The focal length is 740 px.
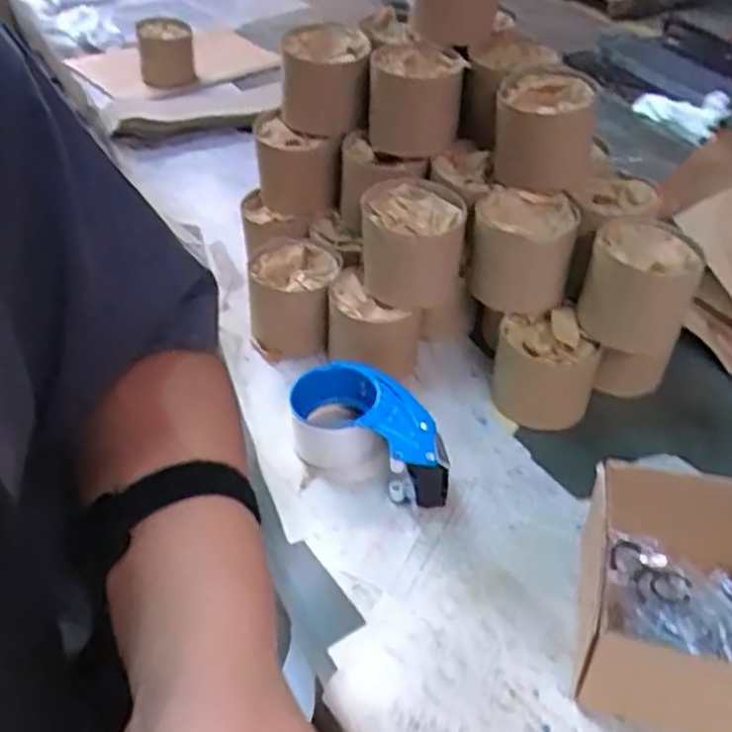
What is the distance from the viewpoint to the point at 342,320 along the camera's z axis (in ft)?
2.273

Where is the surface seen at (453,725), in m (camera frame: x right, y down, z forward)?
(0.057, 0.234, 0.482)

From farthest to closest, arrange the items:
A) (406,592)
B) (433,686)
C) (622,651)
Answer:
(406,592)
(433,686)
(622,651)

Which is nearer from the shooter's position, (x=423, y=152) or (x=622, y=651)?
(x=622, y=651)

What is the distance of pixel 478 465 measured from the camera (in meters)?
0.654

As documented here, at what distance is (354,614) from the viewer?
54.2cm

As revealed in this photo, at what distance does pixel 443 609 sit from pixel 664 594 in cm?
16.2

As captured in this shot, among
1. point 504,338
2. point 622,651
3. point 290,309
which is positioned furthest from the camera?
point 290,309

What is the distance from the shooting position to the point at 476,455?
665mm

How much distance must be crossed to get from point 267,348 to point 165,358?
0.425m

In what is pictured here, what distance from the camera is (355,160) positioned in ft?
2.494

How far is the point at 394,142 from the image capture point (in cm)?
77.6

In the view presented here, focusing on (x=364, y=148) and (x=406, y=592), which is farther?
(x=364, y=148)

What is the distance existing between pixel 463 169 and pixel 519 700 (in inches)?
19.77

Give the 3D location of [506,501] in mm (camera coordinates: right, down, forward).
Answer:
(119, 114, 625)

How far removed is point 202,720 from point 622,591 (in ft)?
1.382

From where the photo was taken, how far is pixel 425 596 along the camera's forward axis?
55.2 centimetres

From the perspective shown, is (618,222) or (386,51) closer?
(618,222)

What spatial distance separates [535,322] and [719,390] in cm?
19.7

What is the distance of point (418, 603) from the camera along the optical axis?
54.7 cm

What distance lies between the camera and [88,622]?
268mm

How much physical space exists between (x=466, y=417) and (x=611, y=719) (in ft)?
0.909

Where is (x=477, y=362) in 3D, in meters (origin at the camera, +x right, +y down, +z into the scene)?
(0.111, -0.003, 0.742)
